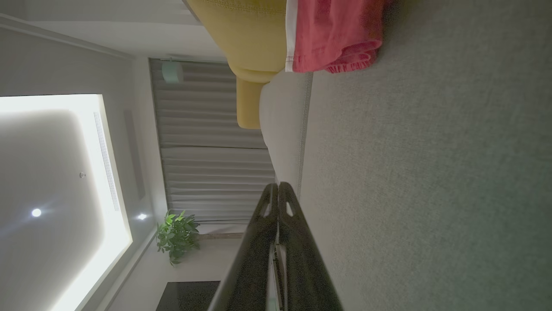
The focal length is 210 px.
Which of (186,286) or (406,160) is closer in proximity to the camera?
(406,160)

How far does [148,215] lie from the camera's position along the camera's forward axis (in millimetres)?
4158

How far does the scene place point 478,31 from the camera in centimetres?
10.5

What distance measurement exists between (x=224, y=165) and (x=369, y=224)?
405.8 centimetres

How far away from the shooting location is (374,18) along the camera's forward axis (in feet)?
0.46

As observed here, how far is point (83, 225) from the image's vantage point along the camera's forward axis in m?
2.38

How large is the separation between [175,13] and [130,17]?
335 millimetres

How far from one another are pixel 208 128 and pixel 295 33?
12.695 ft

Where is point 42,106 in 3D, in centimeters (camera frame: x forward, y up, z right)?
(187.6, 62.4, -219.2)

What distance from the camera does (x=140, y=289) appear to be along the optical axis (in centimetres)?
287.1

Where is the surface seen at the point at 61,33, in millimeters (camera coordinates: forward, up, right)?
(1834, 1288, -1986)

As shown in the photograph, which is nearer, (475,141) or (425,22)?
(475,141)

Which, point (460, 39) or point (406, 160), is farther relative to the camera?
point (406, 160)

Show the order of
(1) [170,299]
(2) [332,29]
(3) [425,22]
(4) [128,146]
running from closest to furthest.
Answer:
1. (3) [425,22]
2. (2) [332,29]
3. (1) [170,299]
4. (4) [128,146]

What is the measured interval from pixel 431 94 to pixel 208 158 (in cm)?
413.2

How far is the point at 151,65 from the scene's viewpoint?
343.3 cm

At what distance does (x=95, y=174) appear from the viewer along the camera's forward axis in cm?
255.2

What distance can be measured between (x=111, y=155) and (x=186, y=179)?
1458 mm

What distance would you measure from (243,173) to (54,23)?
3.11 meters

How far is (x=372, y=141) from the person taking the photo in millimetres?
190

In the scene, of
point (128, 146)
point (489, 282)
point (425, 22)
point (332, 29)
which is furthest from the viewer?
point (128, 146)

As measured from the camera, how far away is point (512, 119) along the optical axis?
9.3 cm

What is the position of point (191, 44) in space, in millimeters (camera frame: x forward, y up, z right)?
(2277, 1394, -918)
